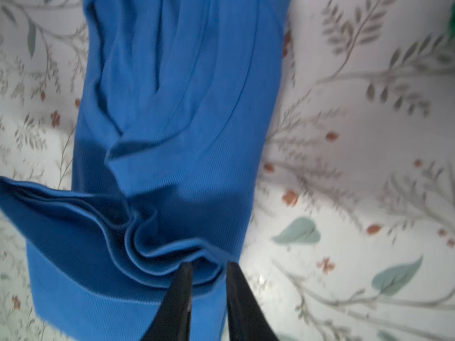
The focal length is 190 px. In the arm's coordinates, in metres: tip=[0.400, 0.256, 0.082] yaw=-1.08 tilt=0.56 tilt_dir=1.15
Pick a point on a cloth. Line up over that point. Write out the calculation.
Cloth: pixel (183, 74)
Spot straight below the gripper: (233, 232)
Gap right in the image ~ -0.037 m
Gap up in the image ~ 0.111 m
Image right, in the arm's axes = (cos(yaw), sin(yaw)) = (cos(-1.08), sin(-1.08)) = (0.471, -0.882)
Image up, in the arm's axes = (-sin(yaw), cos(yaw)) = (0.882, 0.471)
Move = gap right * image right + gap up * image up = -0.037 * (0.471, -0.882) + 0.111 * (0.882, 0.471) = (0.080, 0.085) m
Goal = tip + move = (0.400, 0.256) + (0.080, 0.085) = (0.480, 0.341) m
Length of the move = sqrt(0.080**2 + 0.085**2) = 0.117 m
Lined up before moving (within 0.02 m)? 0.117 >= 0.02, so no
